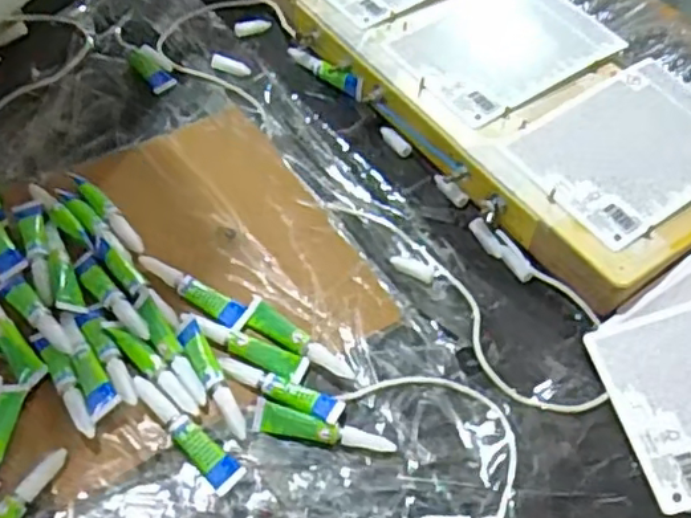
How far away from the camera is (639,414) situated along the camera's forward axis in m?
0.471

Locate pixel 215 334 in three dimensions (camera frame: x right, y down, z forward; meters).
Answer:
(-0.079, 0.046, 0.472)

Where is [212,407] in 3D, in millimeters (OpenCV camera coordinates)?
(-77, 86, 448)

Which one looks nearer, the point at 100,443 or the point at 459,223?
the point at 100,443

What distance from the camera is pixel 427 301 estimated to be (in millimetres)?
516

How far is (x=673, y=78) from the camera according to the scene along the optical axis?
0.605 m

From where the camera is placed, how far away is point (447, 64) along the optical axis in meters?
0.601

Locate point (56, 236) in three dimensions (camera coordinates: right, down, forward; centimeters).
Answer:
(-18.9, -1.5, 50.4)

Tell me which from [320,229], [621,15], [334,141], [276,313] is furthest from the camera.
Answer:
[621,15]

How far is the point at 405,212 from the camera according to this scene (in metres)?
0.561

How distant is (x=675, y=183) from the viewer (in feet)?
1.756

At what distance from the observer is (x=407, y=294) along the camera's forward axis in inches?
20.38

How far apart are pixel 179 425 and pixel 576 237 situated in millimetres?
279

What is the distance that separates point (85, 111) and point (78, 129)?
0.76 inches

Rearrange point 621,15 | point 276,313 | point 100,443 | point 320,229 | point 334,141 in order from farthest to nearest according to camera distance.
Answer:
point 621,15 → point 334,141 → point 320,229 → point 276,313 → point 100,443

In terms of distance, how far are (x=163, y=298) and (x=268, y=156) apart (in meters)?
0.151

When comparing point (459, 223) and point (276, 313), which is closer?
point (276, 313)

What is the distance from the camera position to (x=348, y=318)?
502mm

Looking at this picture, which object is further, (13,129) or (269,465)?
(13,129)

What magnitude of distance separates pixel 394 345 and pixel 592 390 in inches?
4.88

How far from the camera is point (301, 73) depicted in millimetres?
642

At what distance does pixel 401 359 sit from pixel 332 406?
0.202 ft

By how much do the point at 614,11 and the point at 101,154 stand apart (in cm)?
45.9
